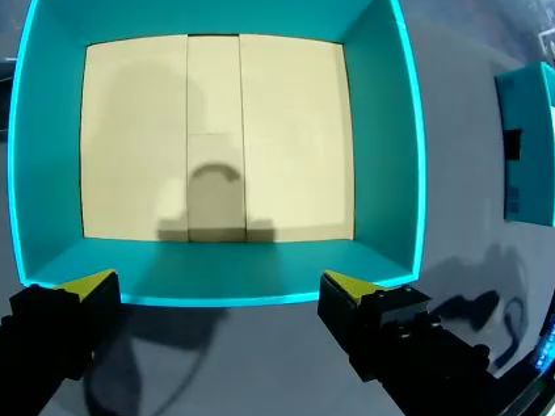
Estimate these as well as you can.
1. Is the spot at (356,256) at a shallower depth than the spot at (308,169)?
Yes.
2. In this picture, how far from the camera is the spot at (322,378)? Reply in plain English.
The camera is 40.1 centimeters from the spot at (322,378).
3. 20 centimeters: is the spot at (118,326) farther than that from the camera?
Yes.
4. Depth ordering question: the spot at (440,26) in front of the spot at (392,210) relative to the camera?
No.
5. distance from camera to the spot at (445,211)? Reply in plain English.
The spot at (445,211) sits about 40.5 centimeters away.
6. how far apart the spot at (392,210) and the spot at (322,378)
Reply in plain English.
About 31.1 centimeters apart.
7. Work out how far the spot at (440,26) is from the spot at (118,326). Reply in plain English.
Close to 72.6 centimeters.
